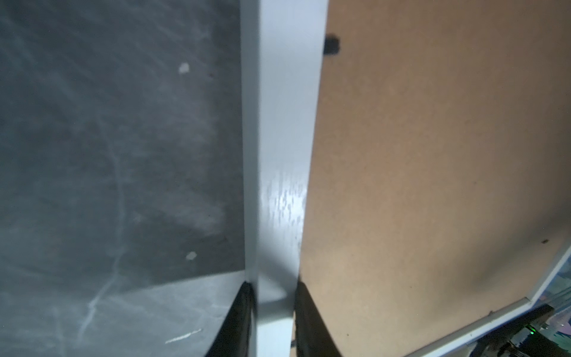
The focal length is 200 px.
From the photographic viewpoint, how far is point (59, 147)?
6.3 centimetres

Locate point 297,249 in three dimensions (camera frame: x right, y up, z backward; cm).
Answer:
(0.9, -2.7, -8.2)

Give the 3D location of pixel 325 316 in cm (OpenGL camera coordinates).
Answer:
(3.5, -8.8, -13.7)

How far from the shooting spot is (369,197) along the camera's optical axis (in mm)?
103

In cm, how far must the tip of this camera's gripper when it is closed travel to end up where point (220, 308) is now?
3.6

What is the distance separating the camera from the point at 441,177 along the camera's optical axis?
0.111m

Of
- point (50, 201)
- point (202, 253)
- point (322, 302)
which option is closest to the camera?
point (50, 201)

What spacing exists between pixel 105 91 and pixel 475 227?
0.213m

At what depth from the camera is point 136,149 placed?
70 mm

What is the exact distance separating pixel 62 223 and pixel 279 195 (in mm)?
78

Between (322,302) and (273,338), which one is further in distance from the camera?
(322,302)

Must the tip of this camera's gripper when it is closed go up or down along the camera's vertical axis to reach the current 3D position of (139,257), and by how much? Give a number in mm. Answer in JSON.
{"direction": "up", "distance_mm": 20}

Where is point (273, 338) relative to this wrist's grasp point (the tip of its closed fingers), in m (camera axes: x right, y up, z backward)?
(0.000, -0.022, -0.004)

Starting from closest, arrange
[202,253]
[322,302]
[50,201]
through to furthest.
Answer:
[50,201] < [202,253] < [322,302]

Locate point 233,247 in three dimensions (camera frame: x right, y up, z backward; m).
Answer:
(-0.020, -0.030, -0.097)

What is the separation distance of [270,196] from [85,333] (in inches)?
4.14

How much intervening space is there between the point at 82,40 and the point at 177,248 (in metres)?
0.074

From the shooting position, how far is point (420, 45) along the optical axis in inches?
3.20

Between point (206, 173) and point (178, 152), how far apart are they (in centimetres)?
1.3

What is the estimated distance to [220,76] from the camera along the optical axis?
0.070 m

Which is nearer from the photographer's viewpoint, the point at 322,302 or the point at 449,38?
the point at 449,38

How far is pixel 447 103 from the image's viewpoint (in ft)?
0.313

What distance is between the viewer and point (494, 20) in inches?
3.44

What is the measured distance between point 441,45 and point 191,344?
0.186m

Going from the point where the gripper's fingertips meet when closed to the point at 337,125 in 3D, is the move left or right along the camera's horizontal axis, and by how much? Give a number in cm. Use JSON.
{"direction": "right", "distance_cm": 2.7}

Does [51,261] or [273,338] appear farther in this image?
[273,338]

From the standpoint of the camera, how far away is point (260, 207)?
2.79 inches
